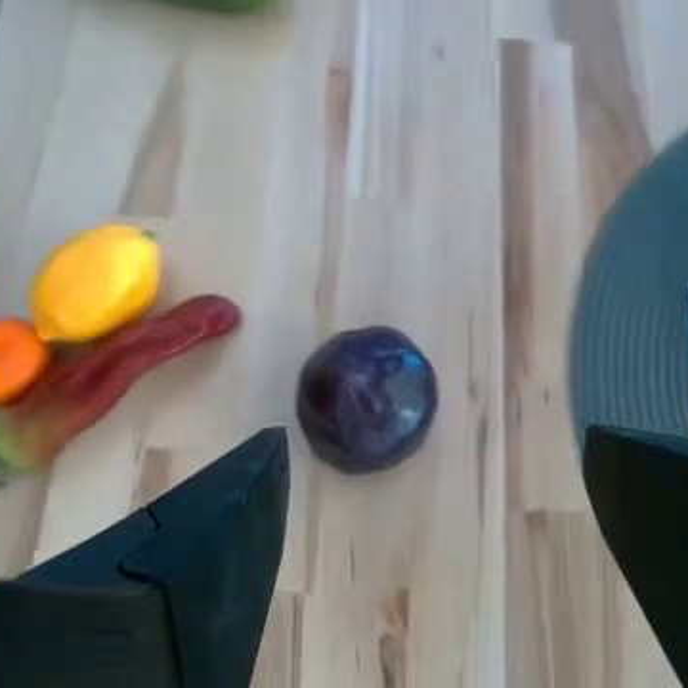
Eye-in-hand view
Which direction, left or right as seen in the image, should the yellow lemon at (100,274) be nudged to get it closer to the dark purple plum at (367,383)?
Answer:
right
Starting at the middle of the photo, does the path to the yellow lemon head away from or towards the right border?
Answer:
away from
